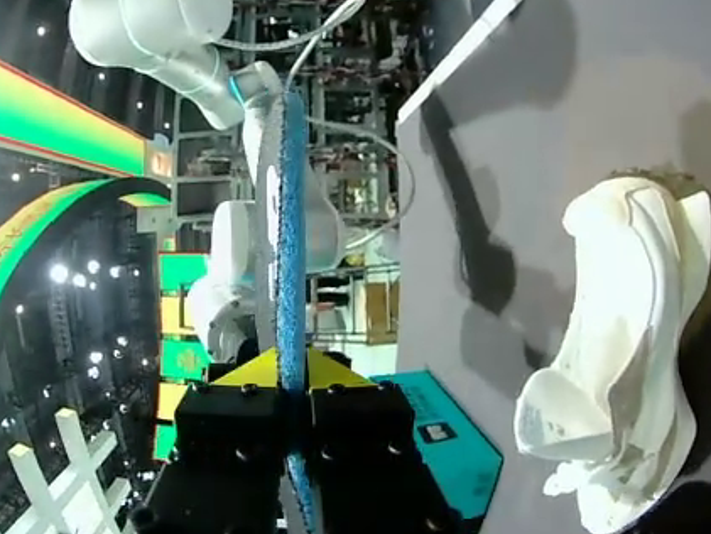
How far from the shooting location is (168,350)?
6395mm

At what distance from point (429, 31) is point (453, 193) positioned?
92.98 inches

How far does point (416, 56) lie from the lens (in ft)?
8.50

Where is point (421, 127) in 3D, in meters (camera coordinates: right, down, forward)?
(0.160, -0.320, 0.783)

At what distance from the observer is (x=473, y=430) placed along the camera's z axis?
1.716 feet

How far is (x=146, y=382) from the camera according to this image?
607.6 cm

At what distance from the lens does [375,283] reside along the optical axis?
324.5 cm

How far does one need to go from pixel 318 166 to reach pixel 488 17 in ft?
6.46

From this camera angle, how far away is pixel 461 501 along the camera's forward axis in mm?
440

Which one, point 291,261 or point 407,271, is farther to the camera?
point 407,271

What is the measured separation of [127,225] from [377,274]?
16.659ft

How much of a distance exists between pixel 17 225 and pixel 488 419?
498.0cm

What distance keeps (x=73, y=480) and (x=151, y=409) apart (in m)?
2.96

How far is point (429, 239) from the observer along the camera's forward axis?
775mm

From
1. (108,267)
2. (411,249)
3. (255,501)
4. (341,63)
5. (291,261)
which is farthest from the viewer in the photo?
(108,267)

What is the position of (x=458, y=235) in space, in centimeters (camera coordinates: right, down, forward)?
(18.6, -5.2, 62.6)

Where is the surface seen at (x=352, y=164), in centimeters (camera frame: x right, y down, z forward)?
(-1.7, -70.7, 241.9)

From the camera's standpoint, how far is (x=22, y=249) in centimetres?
287.7

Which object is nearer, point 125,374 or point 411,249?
point 411,249

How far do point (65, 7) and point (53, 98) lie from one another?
5.545ft

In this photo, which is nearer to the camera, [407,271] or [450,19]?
[407,271]

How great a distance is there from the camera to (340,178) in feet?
7.95

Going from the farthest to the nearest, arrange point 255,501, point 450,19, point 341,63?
point 341,63 → point 450,19 → point 255,501
